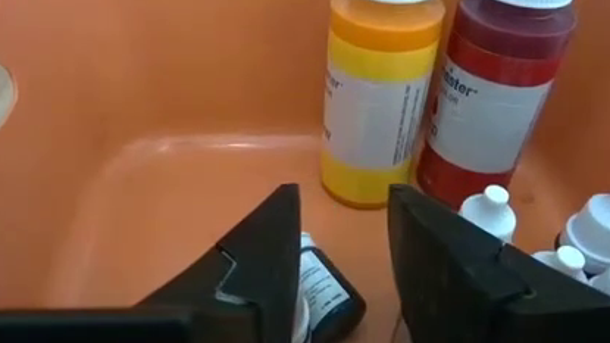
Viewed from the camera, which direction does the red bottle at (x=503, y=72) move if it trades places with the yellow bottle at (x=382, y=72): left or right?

left

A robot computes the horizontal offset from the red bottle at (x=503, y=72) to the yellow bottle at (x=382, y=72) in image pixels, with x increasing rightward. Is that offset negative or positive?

negative

